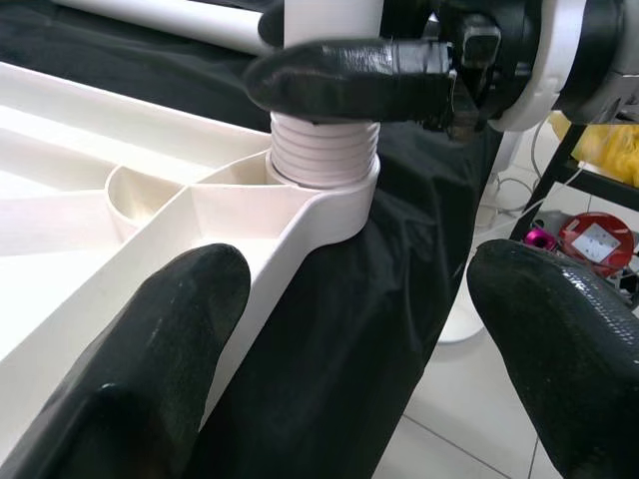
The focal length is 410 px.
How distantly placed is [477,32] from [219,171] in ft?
0.391

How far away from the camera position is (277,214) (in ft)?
0.617

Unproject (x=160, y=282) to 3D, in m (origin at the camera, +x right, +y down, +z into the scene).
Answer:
(-0.030, 0.009, 0.072)

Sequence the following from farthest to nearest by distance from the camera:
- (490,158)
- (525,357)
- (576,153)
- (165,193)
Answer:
1. (576,153)
2. (490,158)
3. (165,193)
4. (525,357)

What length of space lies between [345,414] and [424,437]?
77.9cm

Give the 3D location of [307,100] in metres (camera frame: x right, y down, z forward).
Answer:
(-0.007, -0.048, 0.145)

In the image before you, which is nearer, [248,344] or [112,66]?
[248,344]

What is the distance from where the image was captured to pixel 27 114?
0.241 meters

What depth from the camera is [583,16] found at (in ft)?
0.432

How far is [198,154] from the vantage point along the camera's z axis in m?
0.226

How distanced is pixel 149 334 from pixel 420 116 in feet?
0.409

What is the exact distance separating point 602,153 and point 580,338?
90.0cm

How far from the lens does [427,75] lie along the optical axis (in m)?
0.137

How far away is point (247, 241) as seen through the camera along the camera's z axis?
188 mm

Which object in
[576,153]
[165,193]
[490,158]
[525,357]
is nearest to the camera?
[525,357]

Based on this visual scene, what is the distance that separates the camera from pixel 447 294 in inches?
9.01

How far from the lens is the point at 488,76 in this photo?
144mm

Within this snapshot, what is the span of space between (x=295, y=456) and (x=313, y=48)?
0.141m

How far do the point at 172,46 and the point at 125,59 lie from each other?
0.049m

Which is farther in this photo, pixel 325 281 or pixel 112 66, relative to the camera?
pixel 112 66

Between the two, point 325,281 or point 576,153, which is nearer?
point 325,281

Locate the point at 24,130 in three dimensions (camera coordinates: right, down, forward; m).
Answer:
(-0.170, -0.058, 0.226)

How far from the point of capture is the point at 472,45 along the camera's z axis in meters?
0.134
